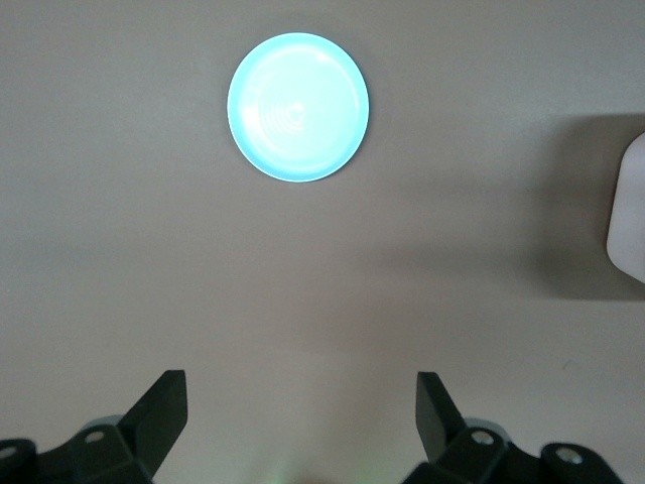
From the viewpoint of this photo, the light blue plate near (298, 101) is 0.519 m away.
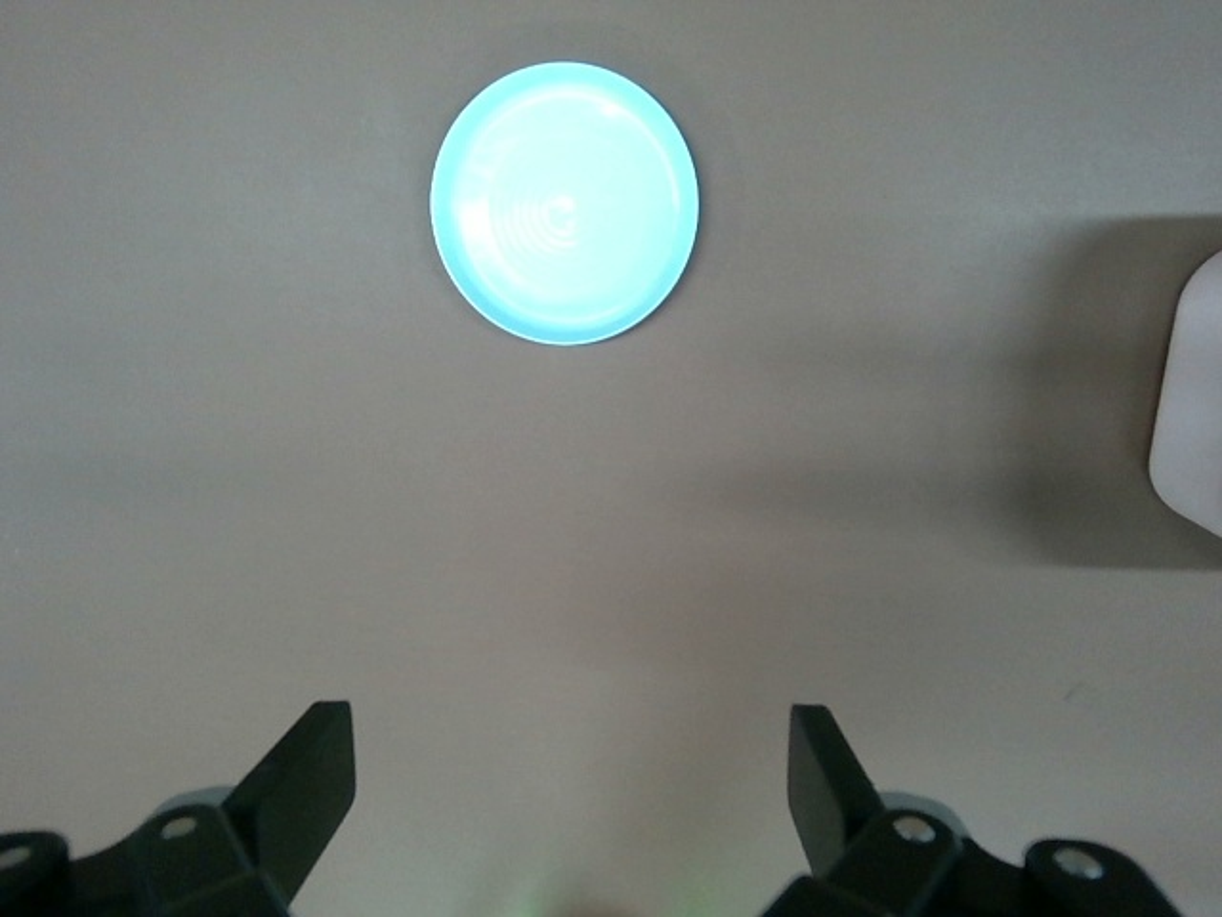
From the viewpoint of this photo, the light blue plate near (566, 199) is 0.521 m away.
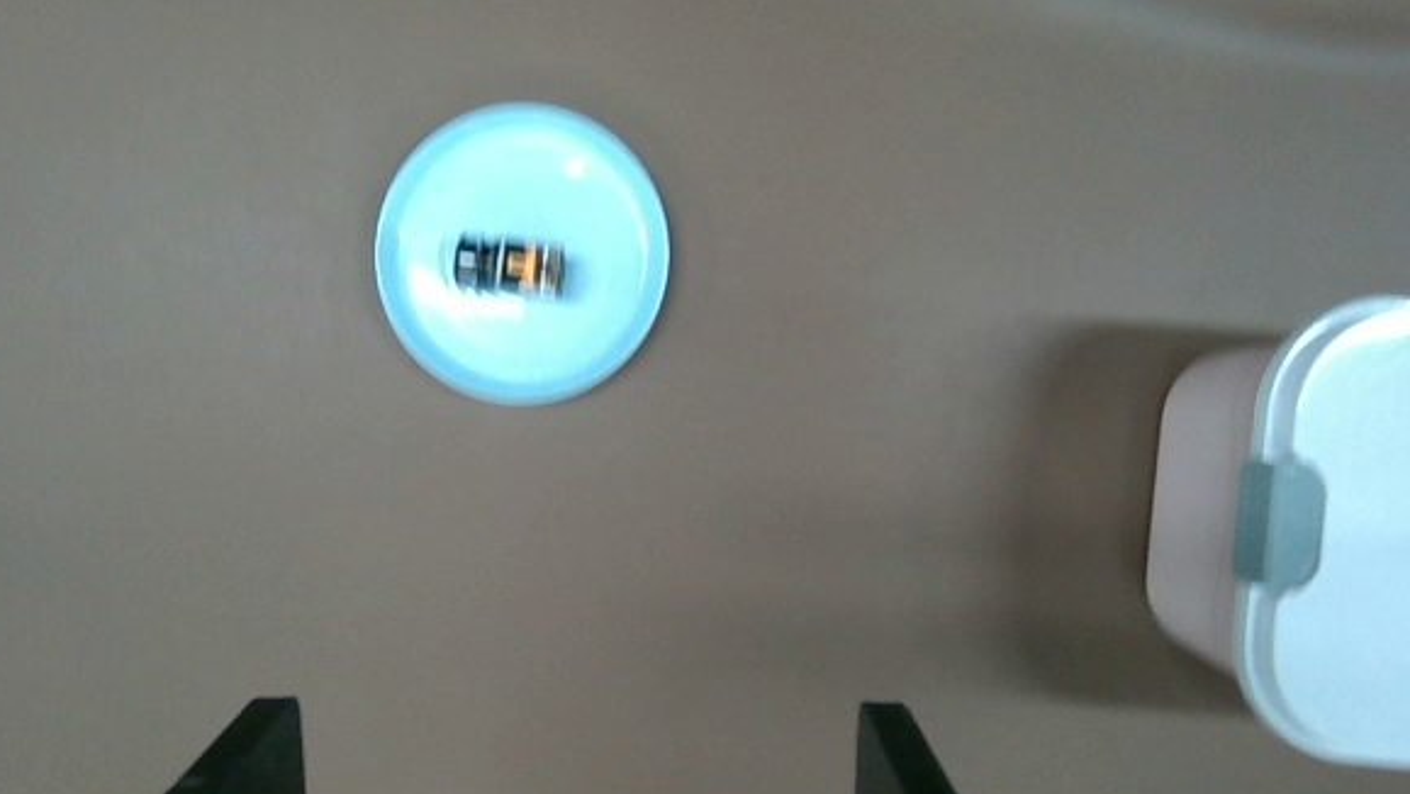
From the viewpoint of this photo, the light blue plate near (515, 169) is 0.609 m away.
